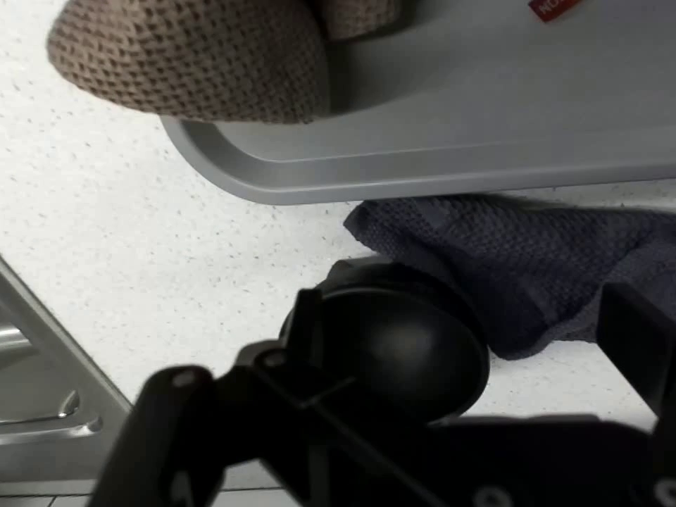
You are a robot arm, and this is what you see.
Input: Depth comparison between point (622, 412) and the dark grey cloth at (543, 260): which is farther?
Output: point (622, 412)
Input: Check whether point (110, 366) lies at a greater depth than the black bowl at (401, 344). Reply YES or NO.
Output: YES
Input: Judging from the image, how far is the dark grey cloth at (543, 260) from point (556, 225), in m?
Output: approx. 0.023 m
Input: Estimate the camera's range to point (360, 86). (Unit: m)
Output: approx. 0.259 m
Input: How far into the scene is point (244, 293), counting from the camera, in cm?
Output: approx. 37.1 cm
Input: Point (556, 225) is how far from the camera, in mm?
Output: approx. 269 mm
